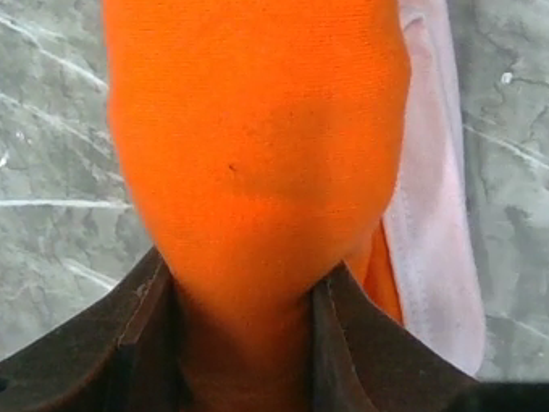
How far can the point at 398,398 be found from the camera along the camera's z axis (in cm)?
7.3

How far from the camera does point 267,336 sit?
121 mm

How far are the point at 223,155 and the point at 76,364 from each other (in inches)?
1.55

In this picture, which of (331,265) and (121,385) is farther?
(331,265)

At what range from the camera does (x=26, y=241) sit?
17.9cm

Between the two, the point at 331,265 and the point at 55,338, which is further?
the point at 331,265

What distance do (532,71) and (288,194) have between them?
0.064 meters

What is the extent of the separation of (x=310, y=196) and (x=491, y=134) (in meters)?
0.056

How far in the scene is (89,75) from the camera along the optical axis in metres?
0.159

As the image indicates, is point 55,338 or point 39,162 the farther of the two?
point 39,162

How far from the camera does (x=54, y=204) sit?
6.83 inches

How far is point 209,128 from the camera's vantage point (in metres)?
0.107

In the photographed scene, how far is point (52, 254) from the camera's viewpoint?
0.179 metres

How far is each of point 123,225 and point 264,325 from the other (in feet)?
0.214

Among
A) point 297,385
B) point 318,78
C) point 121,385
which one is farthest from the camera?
point 297,385

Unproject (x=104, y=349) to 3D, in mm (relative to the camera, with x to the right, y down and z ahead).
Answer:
(-21, 18, 88)

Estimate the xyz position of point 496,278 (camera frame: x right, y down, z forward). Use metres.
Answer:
(0.050, 0.016, 0.160)

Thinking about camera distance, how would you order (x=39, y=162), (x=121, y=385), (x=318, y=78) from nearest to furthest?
1. (x=121, y=385)
2. (x=318, y=78)
3. (x=39, y=162)

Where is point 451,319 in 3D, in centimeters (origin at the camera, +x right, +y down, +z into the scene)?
(3.9, 2.5, 15.7)

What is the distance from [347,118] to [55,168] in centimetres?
9.0

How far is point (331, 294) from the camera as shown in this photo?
0.364 ft

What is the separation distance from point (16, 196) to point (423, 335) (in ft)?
0.340

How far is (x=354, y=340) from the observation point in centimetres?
9.2
